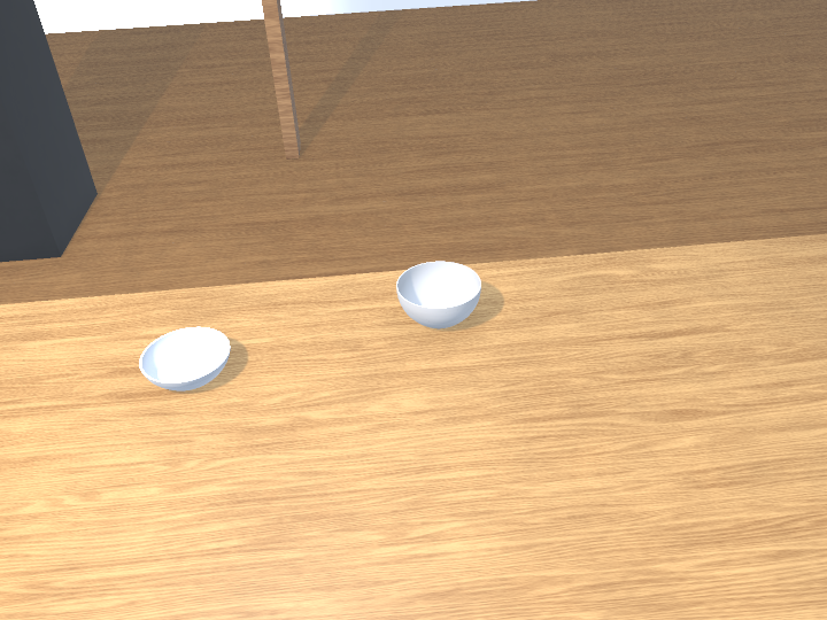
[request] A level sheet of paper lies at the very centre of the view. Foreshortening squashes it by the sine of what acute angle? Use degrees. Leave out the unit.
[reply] 36
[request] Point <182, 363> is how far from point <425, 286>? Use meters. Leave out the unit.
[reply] 0.283
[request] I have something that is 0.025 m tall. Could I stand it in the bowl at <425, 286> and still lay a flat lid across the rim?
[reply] yes
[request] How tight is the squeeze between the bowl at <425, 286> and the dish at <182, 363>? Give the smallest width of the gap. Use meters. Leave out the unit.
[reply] 0.186
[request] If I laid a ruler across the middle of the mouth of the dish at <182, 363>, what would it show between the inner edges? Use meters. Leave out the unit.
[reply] 0.087
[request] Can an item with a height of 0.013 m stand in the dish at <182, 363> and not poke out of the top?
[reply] yes
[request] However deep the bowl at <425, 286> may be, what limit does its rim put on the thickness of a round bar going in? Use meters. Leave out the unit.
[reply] 0.091
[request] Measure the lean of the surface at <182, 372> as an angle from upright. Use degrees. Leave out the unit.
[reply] 90
